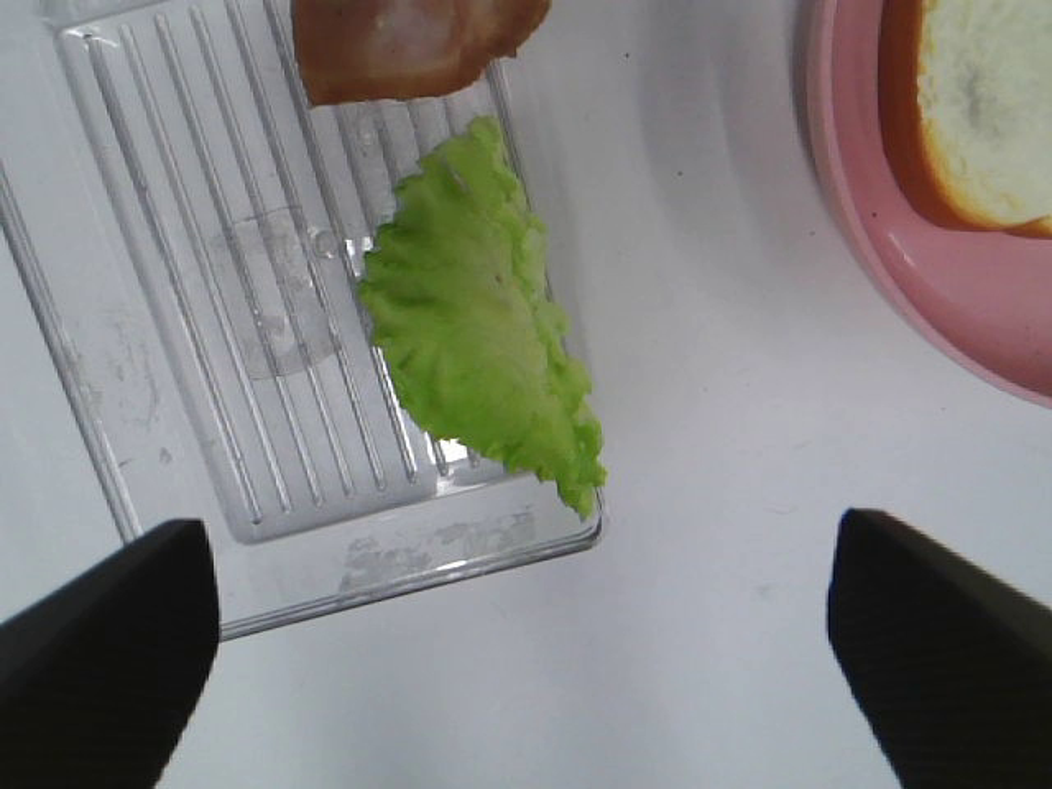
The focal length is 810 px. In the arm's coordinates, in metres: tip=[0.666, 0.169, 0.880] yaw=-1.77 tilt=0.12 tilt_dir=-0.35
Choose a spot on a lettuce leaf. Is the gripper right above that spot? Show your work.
Lettuce leaf: pixel (469, 329)
Where the gripper would land: (507, 354)
Error right in the picture: about -0.013 m
Error up in the picture: about 0.007 m
Picture right, in the arm's axes = (cos(yaw), sin(yaw)) = (cos(-1.77), sin(-1.77)) = (-0.198, -0.980)
Picture up, in the arm's axes = (-sin(yaw), cos(yaw)) = (0.980, -0.198)
Move = error right * picture right + error up * picture up = -0.013 * (-0.198, -0.980) + 0.007 * (0.980, -0.198) = (0.009, 0.011) m
New position = tip + move = (0.666, 0.169) + (0.009, 0.011) = (0.675, 0.180) m
Distance to move = sqrt(0.009^2 + 0.011^2) = 0.014 m
Lined up (within 0.02 m)? 0.014 < 0.02, so yes
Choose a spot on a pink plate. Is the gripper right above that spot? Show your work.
Pink plate: pixel (973, 291)
Where the gripper would land: (507, 354)
Error right in the picture: about 0.149 m
Error up in the picture: about 0.020 m
Picture right, in the arm's axes = (cos(yaw), sin(yaw)) = (cos(-1.77), sin(-1.77)) = (-0.198, -0.980)
Picture up, in the arm's axes = (-sin(yaw), cos(yaw)) = (0.980, -0.198)
Move = error right * picture right + error up * picture up = 0.149 * (-0.198, -0.980) + 0.020 * (0.980, -0.198) = (-0.010, -0.150) m
New position = tip + move = (0.666, 0.169) + (-0.010, -0.150) = (0.656, 0.019) m
Distance to move = sqrt((-0.010)^2 + (-0.150)^2) = 0.150 m
Lined up (within 0.02 m)? 0.150 >= 0.02, so no
